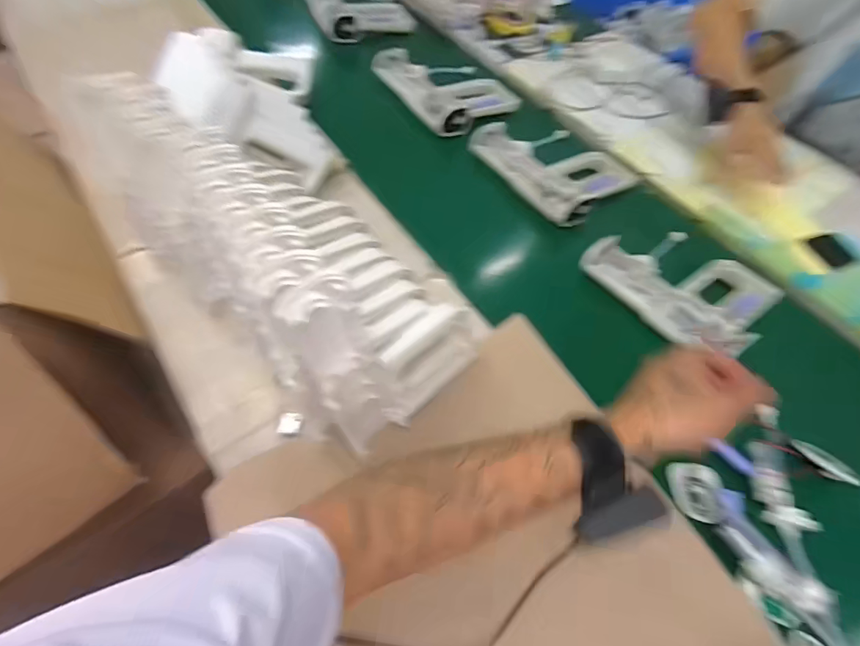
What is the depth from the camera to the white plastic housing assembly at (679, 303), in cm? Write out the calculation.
Edges: (590, 245), (760, 337)
Physical size across the line of sight ≈ 26.3 cm
Size in pixels = √((760 − 590)² + (337 − 245)²) = 193 px
Focal length ≈ 450 px
Depth = focal length × physical size ÷ size in pixels = 450 × 26.3 ÷ 193 = 61.3 cm
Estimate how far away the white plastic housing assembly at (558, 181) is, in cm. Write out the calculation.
Edges: (476, 128), (590, 210)
Physical size across the line of sight ≈ 22.4 cm
Size in pixels = √((590 − 476)² + (210 − 128)²) = 140 px
Depth = focal length × physical size ÷ size in pixels = 450 × 22.4 ÷ 140 = 72.0 cm
